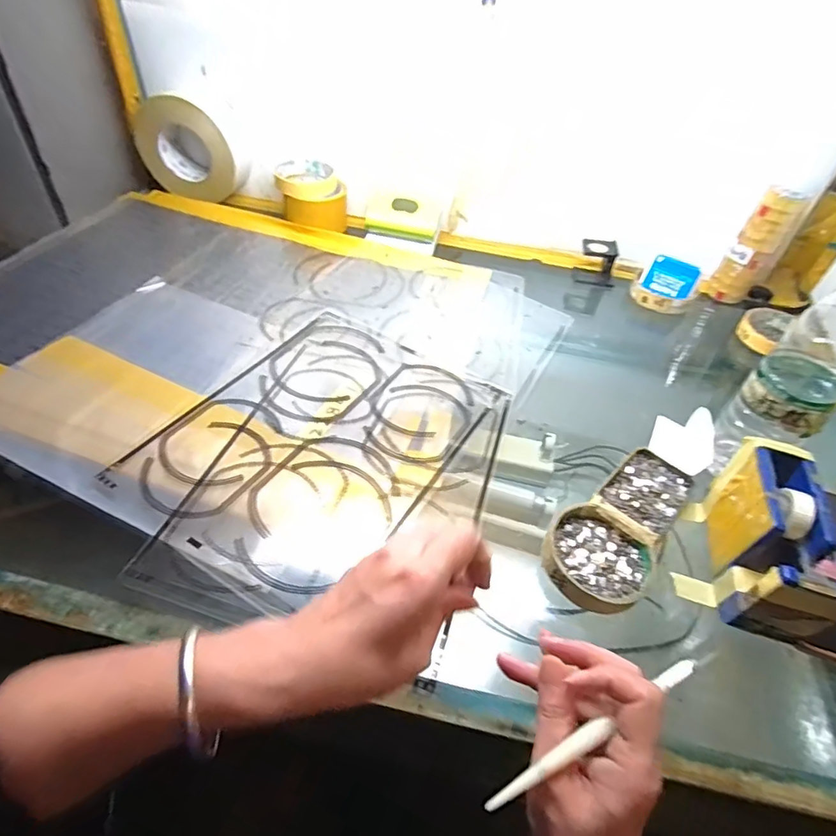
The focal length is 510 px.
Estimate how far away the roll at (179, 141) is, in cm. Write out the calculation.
Edge pixels: (145, 98), (222, 201)
True size parallel to the image plane ≈ 18.3 cm
Size in pixels = √((222 − 145)² + (201 − 98)²) = 129 px
Depth = focal length × true size ÷ size in pixels = 510 × 18.3 ÷ 129 = 72.3 cm
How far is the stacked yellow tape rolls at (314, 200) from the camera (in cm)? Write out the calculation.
Edge pixels: (277, 188), (346, 188)
True size parallel to the image plane ≈ 9.8 cm
Size in pixels = 346 − 277 = 69 px
Depth = focal length × true size ÷ size in pixels = 510 × 9.8 ÷ 69 = 72.4 cm
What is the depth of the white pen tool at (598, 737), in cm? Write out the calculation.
Edge pixels: (484, 807), (695, 666)
True size parallel to the image plane ≈ 13.3 cm
Size in pixels = √((695 − 484)² + (807 − 666)²) = 254 px
Depth = focal length × true size ÷ size in pixels = 510 × 13.3 ÷ 254 = 26.7 cm
